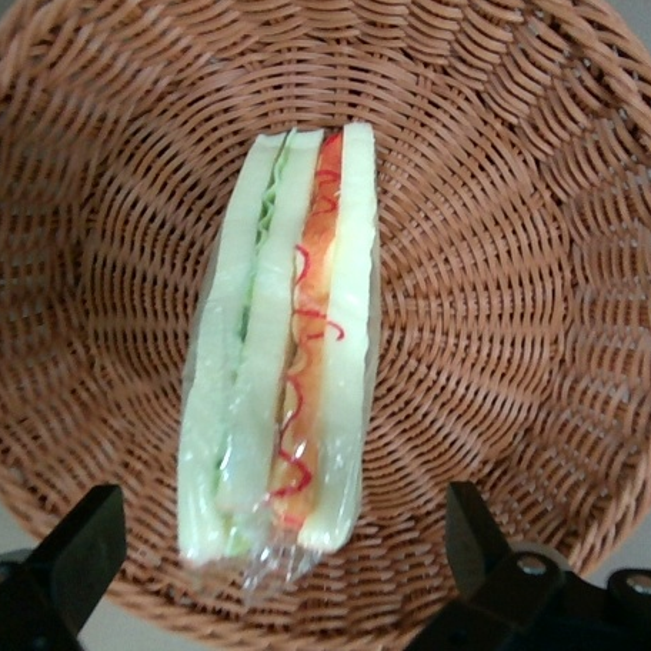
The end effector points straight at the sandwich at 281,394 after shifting 0.01 m to the left and 0.03 m up.
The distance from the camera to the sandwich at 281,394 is 0.15 m.
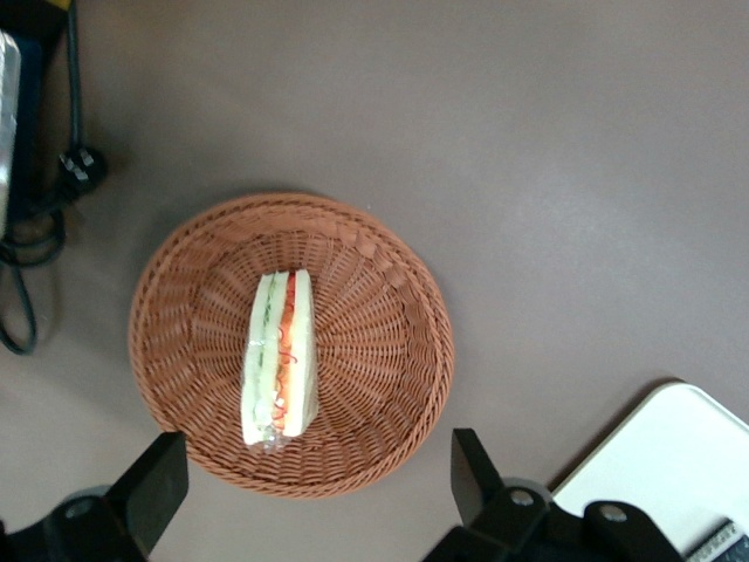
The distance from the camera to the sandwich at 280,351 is 0.37 m.
